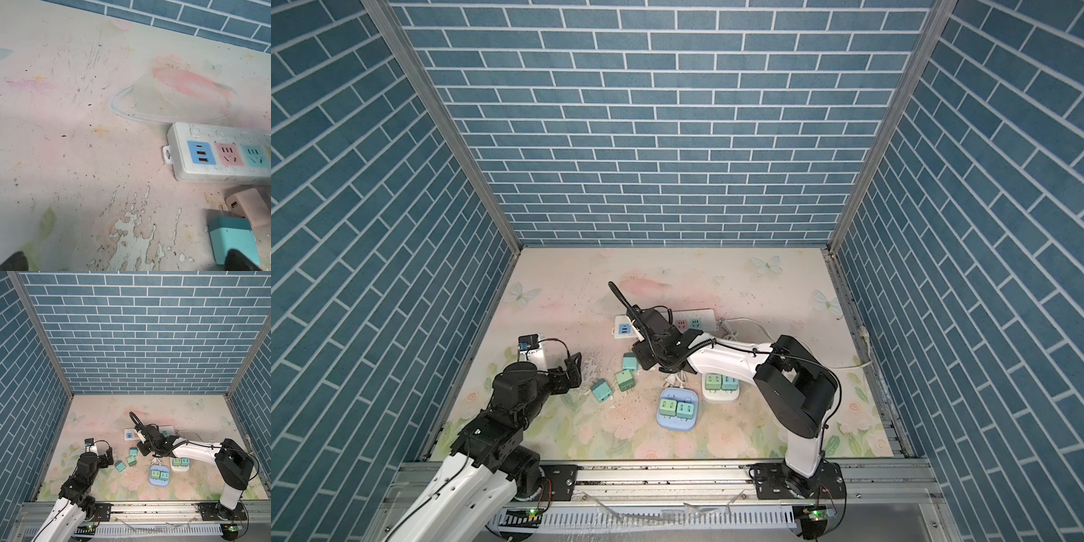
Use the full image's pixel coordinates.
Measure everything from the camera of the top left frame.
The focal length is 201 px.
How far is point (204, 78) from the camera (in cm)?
42.2
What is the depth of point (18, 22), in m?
0.409
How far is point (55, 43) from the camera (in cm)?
39.2
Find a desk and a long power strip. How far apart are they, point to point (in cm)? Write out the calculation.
Desk: at (0, 132), depth ≈ 26.4 cm
Long power strip: at (233, 135), depth ≈ 30.5 cm
Gap across the image ≈ 32.6 cm
Depth gap = 30.5 - 26.4 = 4.1 cm
Total distance = √(gap across the image² + depth gap²) = √(32.6² + 4.1²) = 32.9 cm
